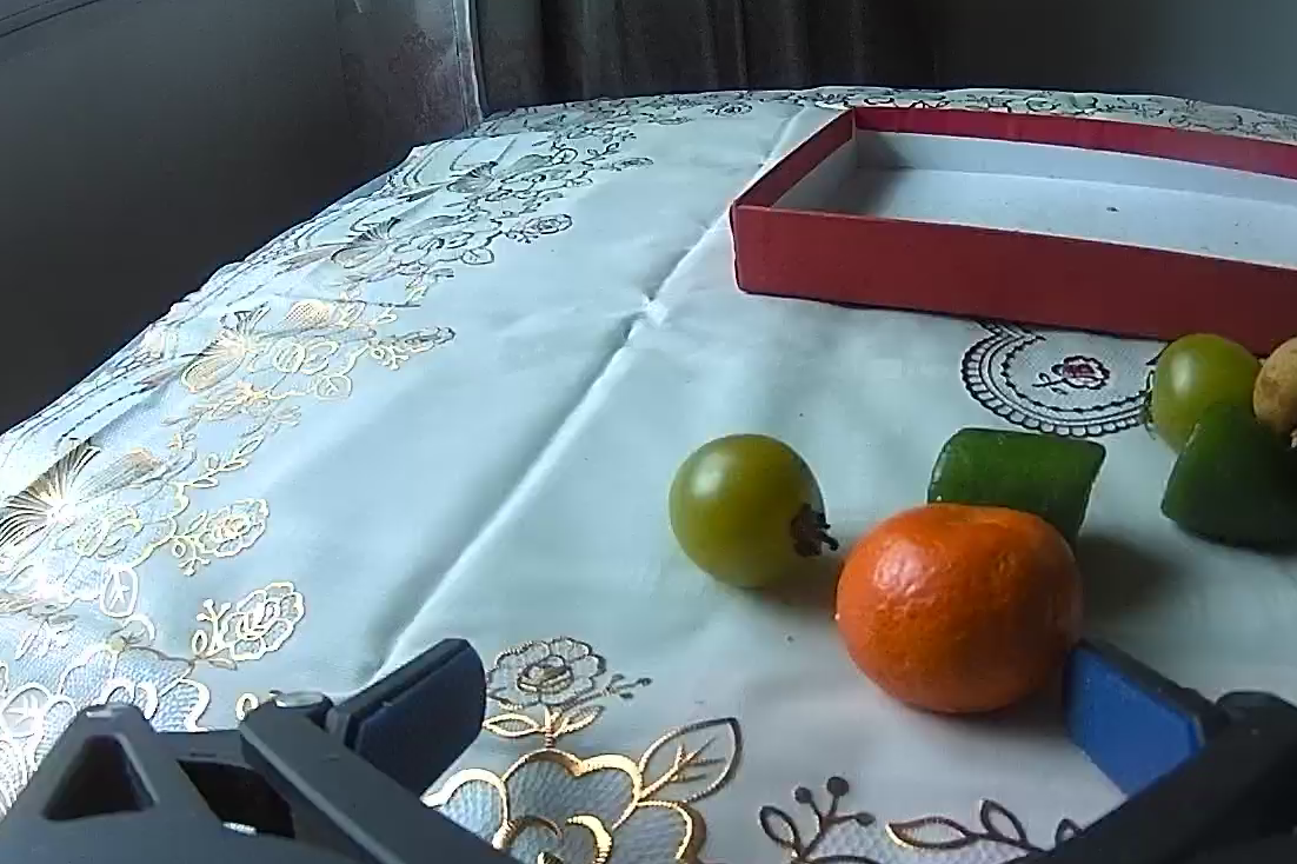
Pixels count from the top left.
- Which would a vertical shutter slit moving right-to-left across the frame expose first, the bigger orange seen at (x=960, y=605) or the green tomato seen at (x=744, y=499)?
= the bigger orange
- To bring the green tomato seen at (x=744, y=499) toward the bigger orange seen at (x=960, y=605), should the gripper drag it rightward in the image?
= yes
